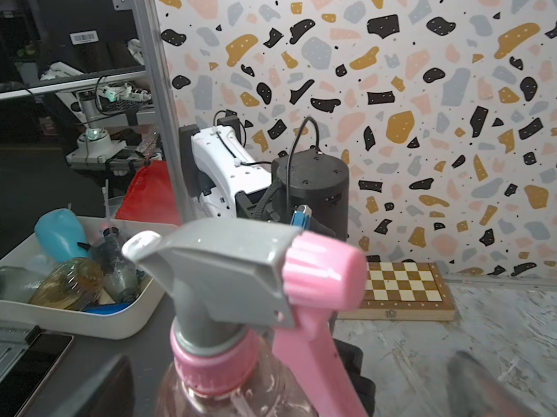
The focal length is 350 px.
the surface at (74,20) depth from viewpoint ... 71.3 cm
more distant: the white bin located at (71,322) or the surface at (537,3) ... The white bin located at (71,322)
depth of the surface at (413,99) ... 65.3 cm
the surface at (501,359) camera depth ... 60.7 cm
